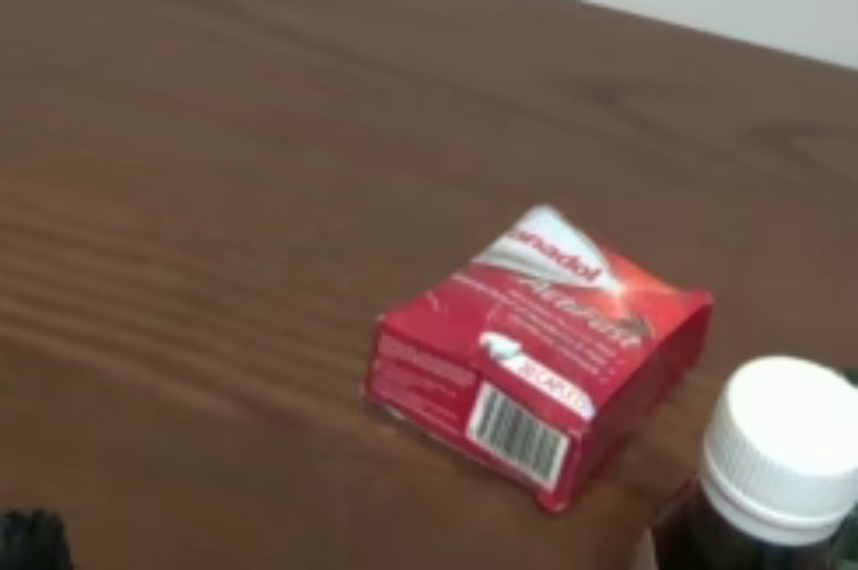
The red box @ 530,354, the white cap @ 796,424: which is bigger in real life?
Answer:
the red box
The red box @ 530,354 is the destination. Which way should the white cap @ 796,424 be pushed: left or right?
Answer:
left
would the red box @ 530,354 travel farther from the camera or closer to it on its way to the white cap @ 796,424?
Answer:
closer
